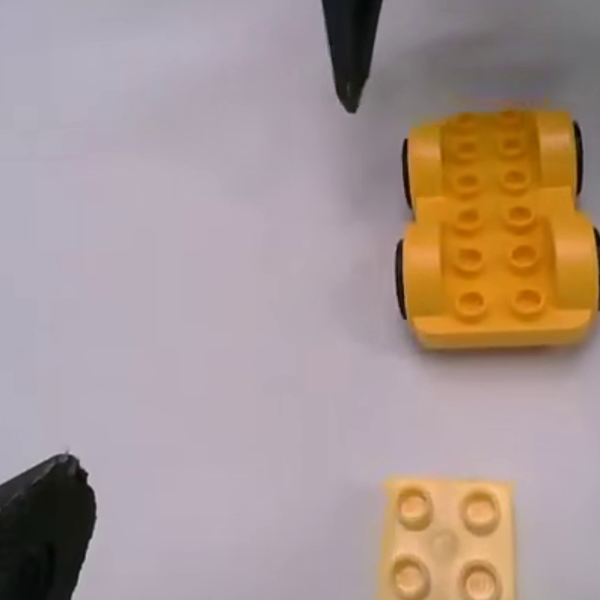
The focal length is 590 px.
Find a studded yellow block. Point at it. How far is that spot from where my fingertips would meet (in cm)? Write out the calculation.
Where the fingertips would meet: pixel (367, 493), depth ≈ 9.5 cm
Studded yellow block: pixel (446, 576), depth ≈ 13.4 cm
Forward = object depth − fingertip depth = 13.4 − 9.5 = 3.9 cm
Right of the fingertips ≈ 1.8 cm
Down from the fingertips ≈ 3.3 cm
Total distance = √(forward² + right² + down²) = √(3.9² + 1.8² + 3.3²) = 5.4 cm
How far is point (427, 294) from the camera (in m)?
0.172
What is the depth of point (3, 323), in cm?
23.4
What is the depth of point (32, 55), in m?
0.360
